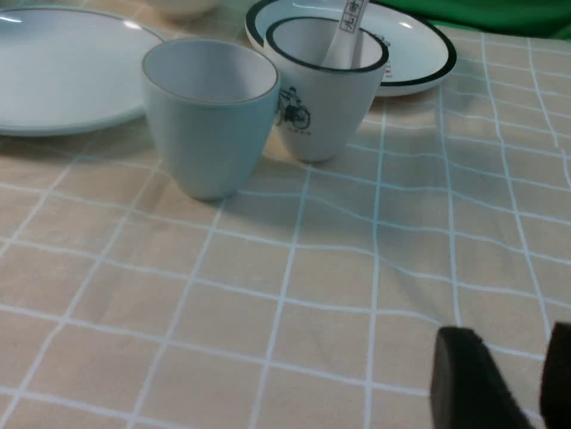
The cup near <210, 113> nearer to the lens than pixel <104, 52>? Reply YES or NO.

YES

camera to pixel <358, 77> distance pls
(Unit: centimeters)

31.7 centimeters

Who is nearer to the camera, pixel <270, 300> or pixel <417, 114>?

pixel <270, 300>

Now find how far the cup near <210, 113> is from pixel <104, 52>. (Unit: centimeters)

20.9 centimeters

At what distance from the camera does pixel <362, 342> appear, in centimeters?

26.7 centimeters

